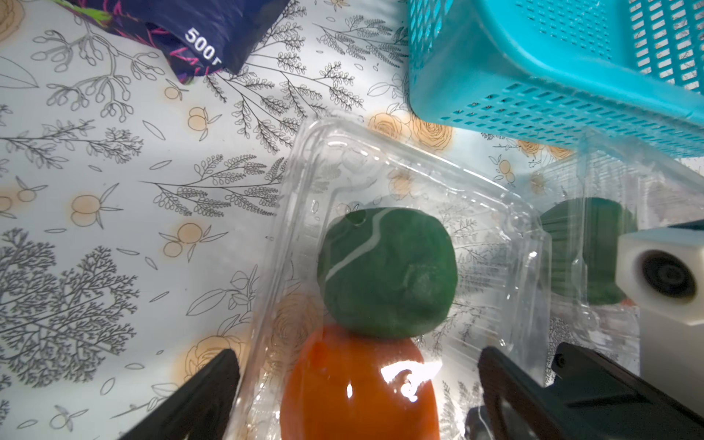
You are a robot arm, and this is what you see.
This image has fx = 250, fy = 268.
| proximity winner the green fruit at x=387, y=272 vs point x=136, y=80 | the green fruit at x=387, y=272 |
| further back: point x=474, y=84 or point x=521, y=18 | point x=474, y=84 |
| estimated 3D distance, point x=136, y=80 to the green fruit at x=387, y=272 | 17 cm |
| measured depth of point x=245, y=122 | 15 cm |
| point x=371, y=104 observed depth | 18 cm |
| straight-line distance point x=232, y=167 to point x=245, y=122 | 3 cm |
| point x=232, y=167 distance to camera | 15 cm |
| point x=340, y=92 observed depth | 18 cm |
